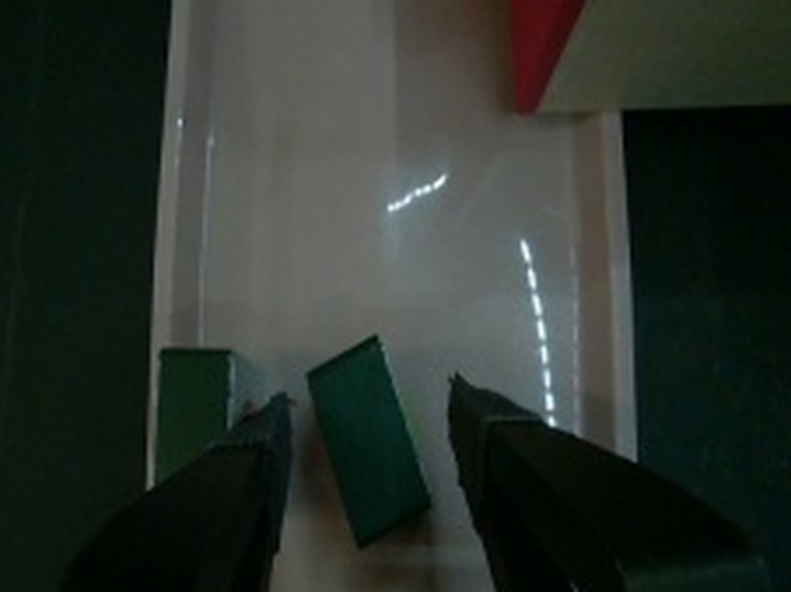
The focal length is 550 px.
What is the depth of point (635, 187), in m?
0.181
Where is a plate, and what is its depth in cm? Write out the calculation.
Pixel: (351, 218)
Opposite edges: (152, 339), (628, 339)
Size in pixels = 628 - 152 = 476 px
Real size ≈ 14.8 cm
Distance = focal length * real size / size in pixels = 550 * 14.8 / 476 = 17.1 cm
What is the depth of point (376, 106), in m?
0.190
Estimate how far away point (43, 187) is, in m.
0.196
